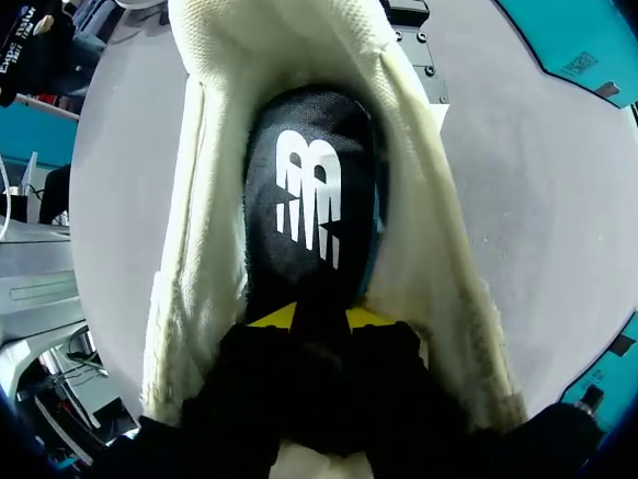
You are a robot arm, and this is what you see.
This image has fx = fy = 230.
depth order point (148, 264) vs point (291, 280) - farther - Point (148, 264).
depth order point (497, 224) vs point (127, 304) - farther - Point (127, 304).
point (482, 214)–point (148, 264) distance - 253 mm.
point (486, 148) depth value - 116 mm.
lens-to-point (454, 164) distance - 121 mm.
